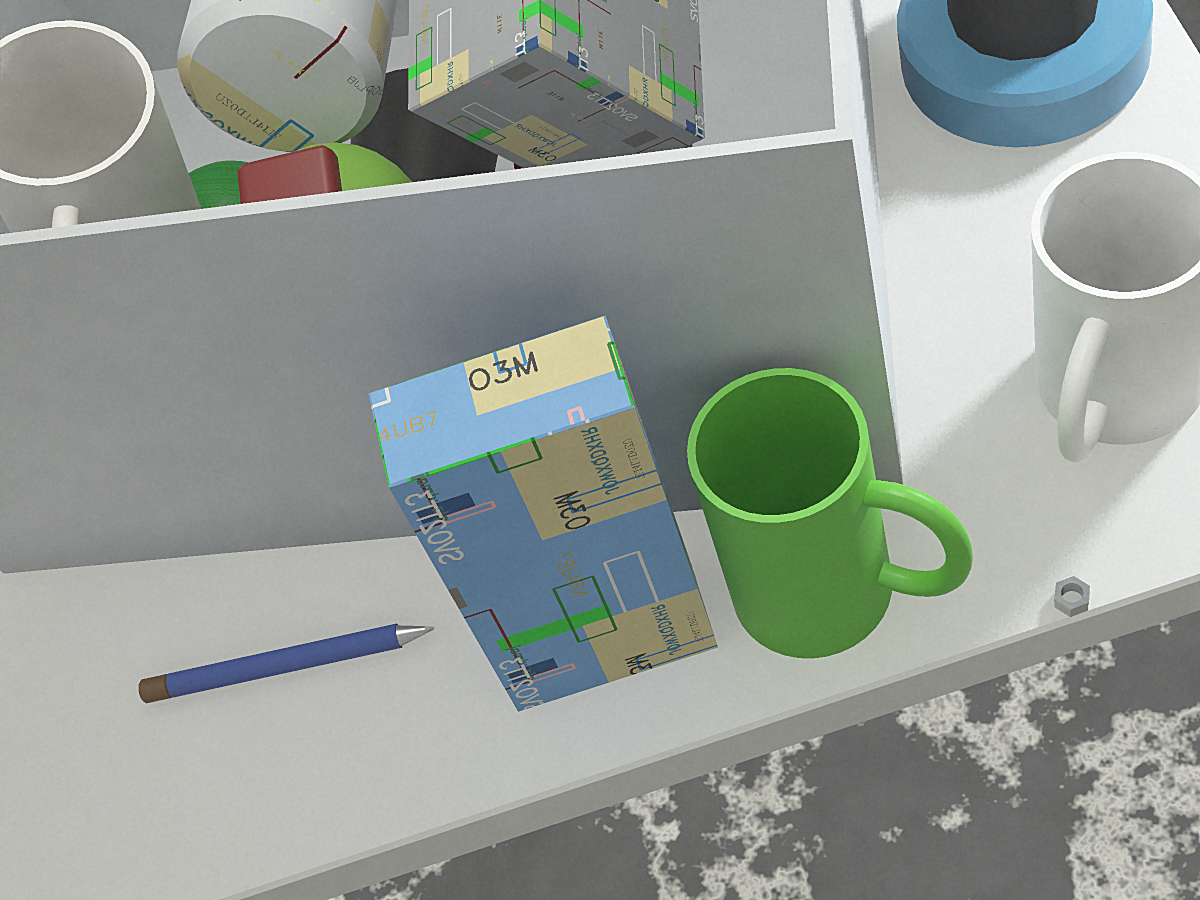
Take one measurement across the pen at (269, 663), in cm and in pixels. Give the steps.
Physical size ≈ 12.7 cm
Edges: (139, 692), (433, 628)
Apparent size = √((433 − 139)² + (692 − 628)²) = 301 px
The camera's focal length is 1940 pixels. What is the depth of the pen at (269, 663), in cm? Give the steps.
Distance from the camera = focal length × physical size / apparent size = 1940 × 12.7 / 301 = 81.9 cm
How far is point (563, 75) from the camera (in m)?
0.697
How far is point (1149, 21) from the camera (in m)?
0.862
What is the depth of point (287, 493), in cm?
80.8
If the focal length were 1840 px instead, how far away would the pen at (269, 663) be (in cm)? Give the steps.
Distance from the camera = focal length × physical size / apparent size = 1840 × 12.7 / 301 = 77.6 cm
